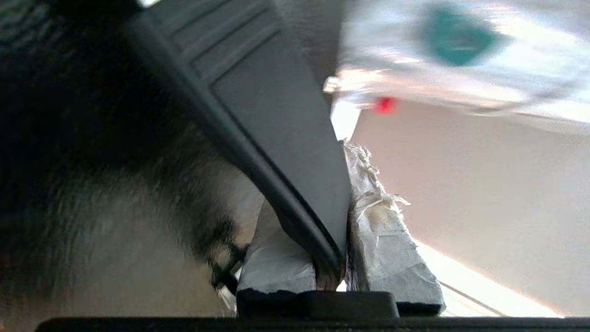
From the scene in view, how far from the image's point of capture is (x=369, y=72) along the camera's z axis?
13.55 inches

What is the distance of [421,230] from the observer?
546 mm

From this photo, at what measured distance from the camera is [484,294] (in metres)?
0.503

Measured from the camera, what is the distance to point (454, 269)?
52.5 centimetres
